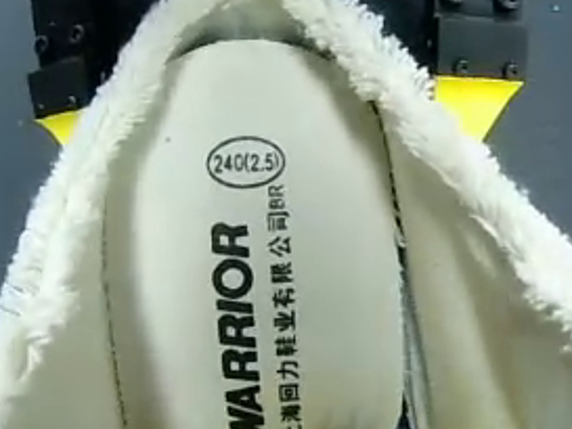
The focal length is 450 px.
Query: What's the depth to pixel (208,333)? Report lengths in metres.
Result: 0.092 m
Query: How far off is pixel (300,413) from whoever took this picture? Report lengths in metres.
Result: 0.093 m
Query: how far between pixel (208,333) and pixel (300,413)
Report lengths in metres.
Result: 0.028 m
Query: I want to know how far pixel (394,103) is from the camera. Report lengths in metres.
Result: 0.074 m
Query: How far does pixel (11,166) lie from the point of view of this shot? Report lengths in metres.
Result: 0.135 m
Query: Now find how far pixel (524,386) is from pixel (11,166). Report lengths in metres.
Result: 0.164 m
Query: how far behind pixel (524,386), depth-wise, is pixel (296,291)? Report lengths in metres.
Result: 0.029 m
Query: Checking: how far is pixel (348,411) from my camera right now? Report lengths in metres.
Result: 0.093 m
